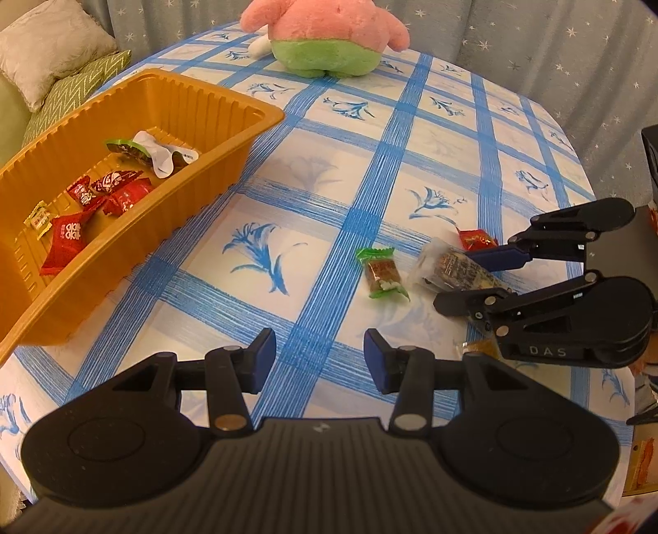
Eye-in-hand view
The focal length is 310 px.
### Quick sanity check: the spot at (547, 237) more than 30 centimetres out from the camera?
no

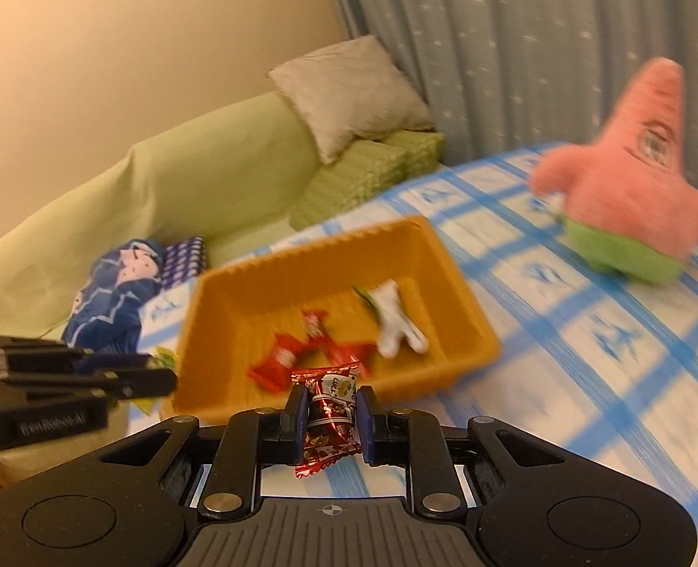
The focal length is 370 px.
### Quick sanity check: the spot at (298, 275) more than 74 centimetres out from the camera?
no

